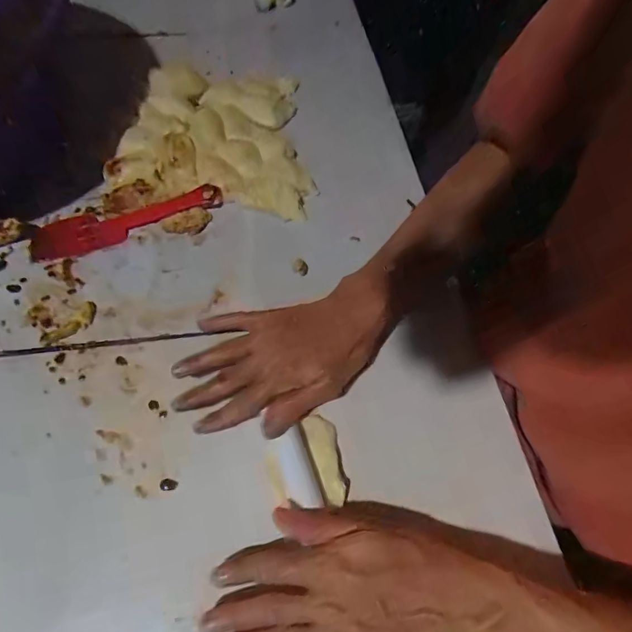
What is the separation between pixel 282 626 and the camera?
26.3 centimetres

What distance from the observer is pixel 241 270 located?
1.460 feet

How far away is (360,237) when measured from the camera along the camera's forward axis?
0.473 m

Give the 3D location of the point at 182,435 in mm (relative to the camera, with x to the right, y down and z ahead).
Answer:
(-115, 102, 351)

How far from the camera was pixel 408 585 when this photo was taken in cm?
26.2

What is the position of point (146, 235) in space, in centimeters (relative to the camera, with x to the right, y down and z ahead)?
(-18.2, -8.6, 44.7)

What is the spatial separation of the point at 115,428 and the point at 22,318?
0.497 ft

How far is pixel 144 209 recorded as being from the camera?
45.5 cm

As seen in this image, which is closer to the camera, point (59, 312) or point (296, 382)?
point (296, 382)

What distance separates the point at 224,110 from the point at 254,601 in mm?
528

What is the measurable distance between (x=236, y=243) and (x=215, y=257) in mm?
28

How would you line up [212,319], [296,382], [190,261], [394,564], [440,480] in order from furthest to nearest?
[440,480] → [190,261] → [212,319] → [296,382] → [394,564]

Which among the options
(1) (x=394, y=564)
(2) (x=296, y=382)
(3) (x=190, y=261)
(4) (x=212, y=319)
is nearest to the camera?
(1) (x=394, y=564)

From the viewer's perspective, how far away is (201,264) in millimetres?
441

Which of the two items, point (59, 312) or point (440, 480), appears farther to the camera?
point (440, 480)

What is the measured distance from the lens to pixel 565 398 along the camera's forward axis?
1.061ft

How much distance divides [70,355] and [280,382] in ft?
0.671

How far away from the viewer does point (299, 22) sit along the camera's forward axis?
776mm

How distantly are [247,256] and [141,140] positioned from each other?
18.4 centimetres

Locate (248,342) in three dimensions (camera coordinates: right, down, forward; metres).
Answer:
(-0.058, 0.023, 0.353)

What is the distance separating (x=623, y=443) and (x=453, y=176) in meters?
0.238

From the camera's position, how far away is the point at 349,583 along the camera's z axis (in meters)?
0.260
